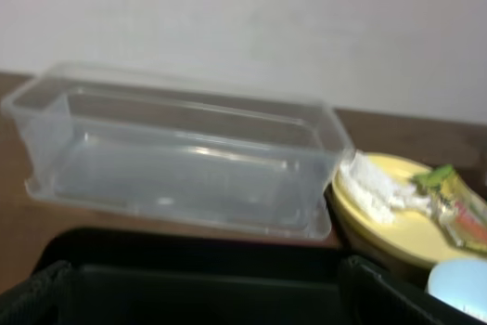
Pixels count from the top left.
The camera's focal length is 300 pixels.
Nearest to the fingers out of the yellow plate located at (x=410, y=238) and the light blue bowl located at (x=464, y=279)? The light blue bowl.
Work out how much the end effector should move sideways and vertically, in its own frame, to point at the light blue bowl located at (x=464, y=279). 0.204 m to the right and 0.110 m down.
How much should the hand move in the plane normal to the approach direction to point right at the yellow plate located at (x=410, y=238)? 0.220 m to the right and 0.136 m down.
